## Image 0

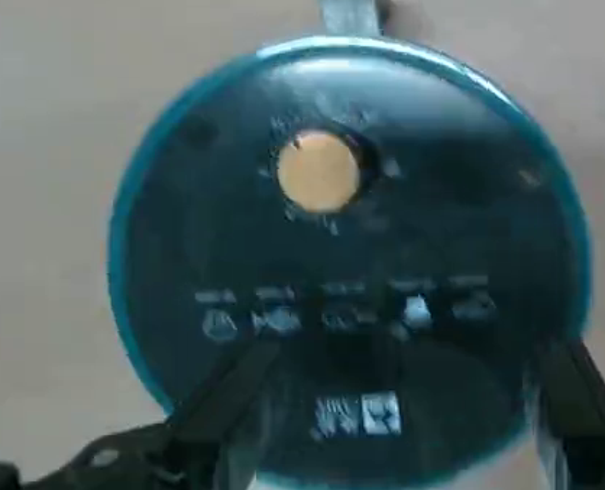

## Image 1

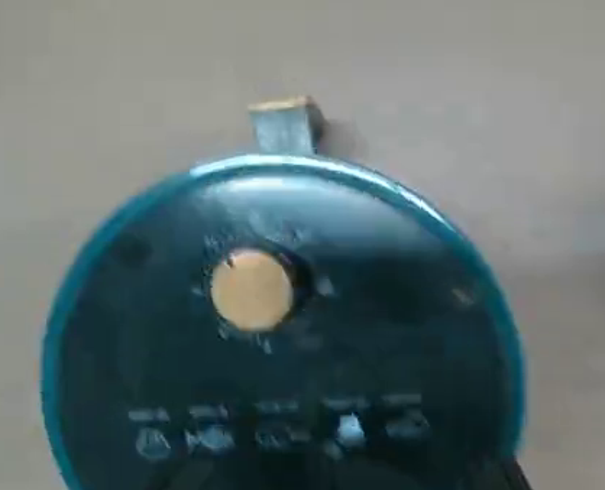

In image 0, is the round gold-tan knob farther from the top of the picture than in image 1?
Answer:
No
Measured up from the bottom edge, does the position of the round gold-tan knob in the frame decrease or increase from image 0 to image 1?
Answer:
Decrease
